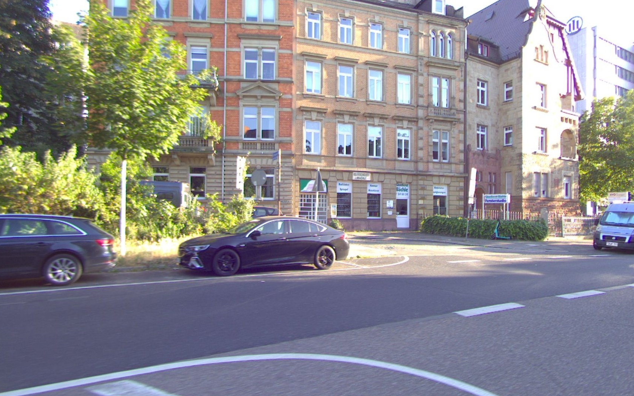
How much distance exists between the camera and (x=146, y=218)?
14.8 metres

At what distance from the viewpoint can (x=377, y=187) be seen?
2661cm

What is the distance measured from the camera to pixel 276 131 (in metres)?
24.2

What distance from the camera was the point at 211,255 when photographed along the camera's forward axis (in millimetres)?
8713

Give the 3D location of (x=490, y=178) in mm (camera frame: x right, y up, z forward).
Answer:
(14056, 1540, 30219)

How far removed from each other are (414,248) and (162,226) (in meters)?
10.5

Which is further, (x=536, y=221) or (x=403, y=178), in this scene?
(x=403, y=178)

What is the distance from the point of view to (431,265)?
11.0 m

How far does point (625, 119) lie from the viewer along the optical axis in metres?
37.2

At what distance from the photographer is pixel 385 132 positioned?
26724 millimetres

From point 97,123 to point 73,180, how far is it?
3863mm

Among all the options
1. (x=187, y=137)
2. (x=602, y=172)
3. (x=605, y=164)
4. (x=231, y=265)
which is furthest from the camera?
(x=605, y=164)

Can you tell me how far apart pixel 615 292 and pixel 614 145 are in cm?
4079

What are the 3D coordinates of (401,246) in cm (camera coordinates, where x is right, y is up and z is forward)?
(380, -211, 1650)

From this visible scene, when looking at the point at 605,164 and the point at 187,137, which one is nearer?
the point at 187,137

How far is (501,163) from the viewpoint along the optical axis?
99.7 feet

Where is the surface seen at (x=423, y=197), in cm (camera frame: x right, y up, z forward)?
(785, 5, 2729)

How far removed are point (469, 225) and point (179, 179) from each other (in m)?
18.7

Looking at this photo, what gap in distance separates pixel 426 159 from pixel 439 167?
47.4 inches

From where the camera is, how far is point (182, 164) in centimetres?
2367

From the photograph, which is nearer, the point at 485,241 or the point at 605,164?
the point at 485,241

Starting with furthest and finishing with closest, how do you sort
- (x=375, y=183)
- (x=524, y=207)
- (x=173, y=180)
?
1. (x=524, y=207)
2. (x=375, y=183)
3. (x=173, y=180)

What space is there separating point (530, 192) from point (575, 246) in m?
12.2
